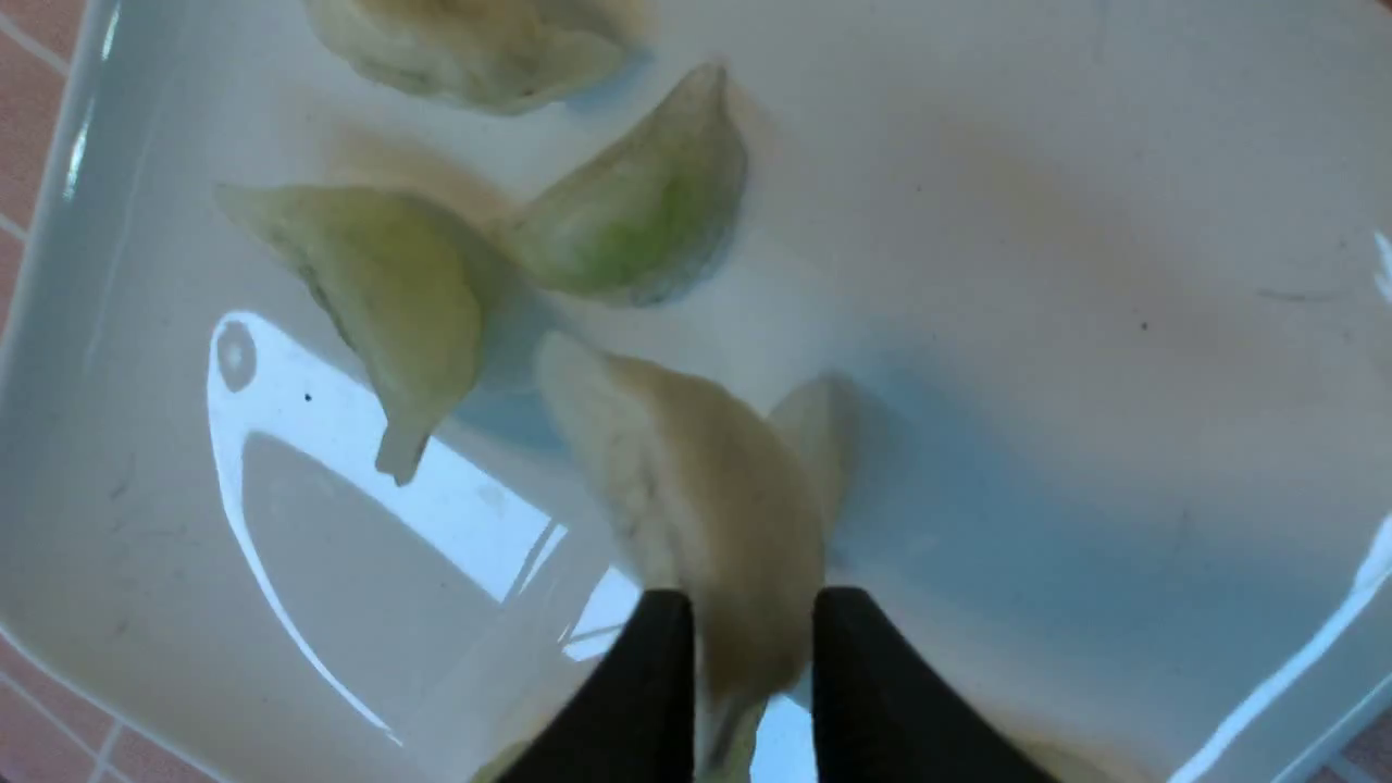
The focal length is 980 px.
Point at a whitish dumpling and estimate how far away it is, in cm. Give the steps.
Position in the image: (481, 56)
Edges: (340, 57), (624, 57)
Size in pixels = 624 - 340 = 284 px
Real size ≈ 4.4 cm
Distance from the camera = focal length × real size / size in pixels = 980 × 4.4 / 284 = 15.2 cm
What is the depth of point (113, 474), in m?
0.211
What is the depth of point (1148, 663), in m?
0.180
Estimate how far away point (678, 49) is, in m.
0.158
